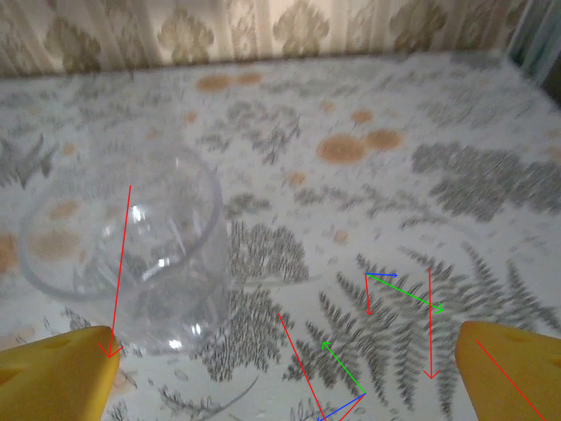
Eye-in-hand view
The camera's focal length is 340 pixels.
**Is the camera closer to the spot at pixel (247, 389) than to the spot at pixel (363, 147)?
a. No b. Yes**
b

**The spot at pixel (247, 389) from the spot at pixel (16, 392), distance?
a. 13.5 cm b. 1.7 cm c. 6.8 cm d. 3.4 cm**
a

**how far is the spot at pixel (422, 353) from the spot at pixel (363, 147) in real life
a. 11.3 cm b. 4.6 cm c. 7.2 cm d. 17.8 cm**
d

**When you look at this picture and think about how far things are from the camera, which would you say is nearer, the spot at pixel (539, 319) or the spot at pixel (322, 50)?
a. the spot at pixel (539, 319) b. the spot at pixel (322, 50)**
a

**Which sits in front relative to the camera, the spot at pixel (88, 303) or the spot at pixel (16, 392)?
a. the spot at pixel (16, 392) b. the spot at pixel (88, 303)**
a

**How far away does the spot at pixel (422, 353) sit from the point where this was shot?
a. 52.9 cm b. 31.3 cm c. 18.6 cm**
c

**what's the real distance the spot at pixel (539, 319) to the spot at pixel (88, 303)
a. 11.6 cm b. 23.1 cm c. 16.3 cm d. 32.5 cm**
b

